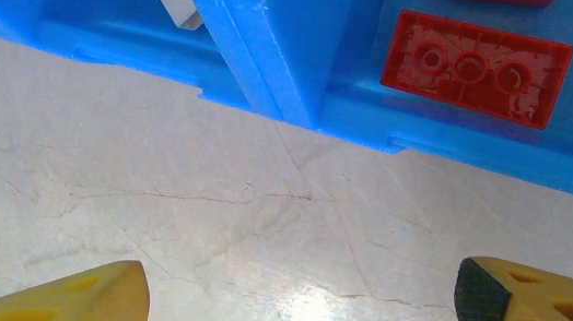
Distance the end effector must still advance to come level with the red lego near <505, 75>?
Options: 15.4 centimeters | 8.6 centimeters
8.6 centimeters
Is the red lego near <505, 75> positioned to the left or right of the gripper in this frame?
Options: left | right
right
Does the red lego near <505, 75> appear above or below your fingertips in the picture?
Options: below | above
above
